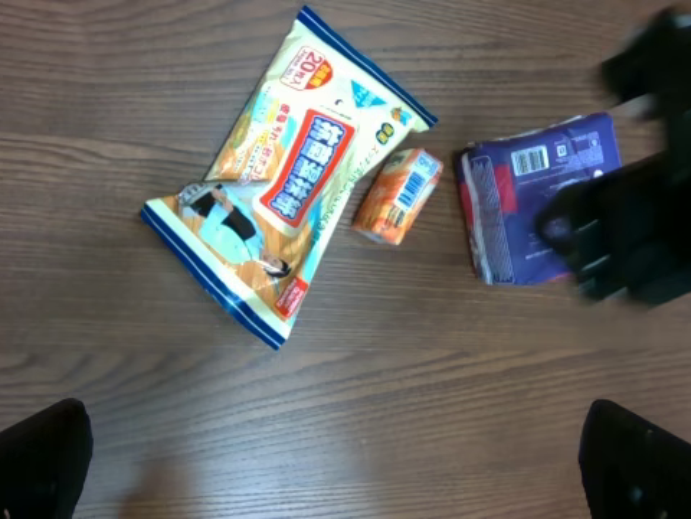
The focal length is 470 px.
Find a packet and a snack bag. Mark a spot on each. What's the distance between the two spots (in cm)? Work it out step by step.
Packet: pixel (516, 170), depth ~ 36.4 cm
Snack bag: pixel (246, 224), depth ~ 33.5 cm
Offset across the image ~ 21.0 cm
Depth offset = 36.4 - 33.5 = 2.9 cm
Straight-line distance = sqrt(offset across the image**2 + depth offset**2) = sqrt(21.0**2 + 2.9**2) = 21.2 cm
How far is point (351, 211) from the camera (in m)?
0.397
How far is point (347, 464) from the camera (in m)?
0.415
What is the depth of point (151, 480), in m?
0.376
